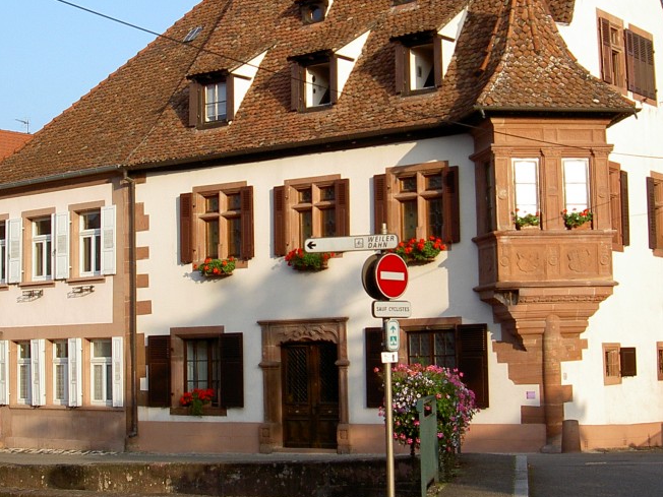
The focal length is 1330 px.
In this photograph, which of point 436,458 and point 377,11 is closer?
point 436,458

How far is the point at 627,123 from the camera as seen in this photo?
82.4 ft

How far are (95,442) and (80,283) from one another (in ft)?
11.7

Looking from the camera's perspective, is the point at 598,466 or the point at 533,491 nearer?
the point at 533,491

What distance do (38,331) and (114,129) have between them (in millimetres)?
4991

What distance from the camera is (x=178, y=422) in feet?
89.7

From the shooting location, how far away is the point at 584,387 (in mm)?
22979

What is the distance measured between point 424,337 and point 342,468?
8.11 m

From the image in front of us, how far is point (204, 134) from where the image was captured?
1087 inches

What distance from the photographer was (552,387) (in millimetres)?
22597

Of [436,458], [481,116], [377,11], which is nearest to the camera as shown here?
[436,458]

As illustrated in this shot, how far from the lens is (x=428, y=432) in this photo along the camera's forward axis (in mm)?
14144

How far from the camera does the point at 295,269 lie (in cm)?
2554

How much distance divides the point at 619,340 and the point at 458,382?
8384mm

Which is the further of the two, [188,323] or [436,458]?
[188,323]

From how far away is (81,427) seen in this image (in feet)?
96.2

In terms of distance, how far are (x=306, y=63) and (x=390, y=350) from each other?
45.4 feet

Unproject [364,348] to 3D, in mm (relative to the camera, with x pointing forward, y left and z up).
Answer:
(24629, -605, -1832)

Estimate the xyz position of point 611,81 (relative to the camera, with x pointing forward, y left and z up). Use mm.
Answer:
(25457, -5320, 3172)

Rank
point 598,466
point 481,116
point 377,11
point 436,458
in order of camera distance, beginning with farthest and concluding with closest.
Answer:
point 377,11
point 481,116
point 598,466
point 436,458

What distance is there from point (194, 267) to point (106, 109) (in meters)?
6.46

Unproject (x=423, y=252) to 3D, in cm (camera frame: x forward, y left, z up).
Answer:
(2354, -162, -7)

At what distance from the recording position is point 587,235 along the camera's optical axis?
886 inches
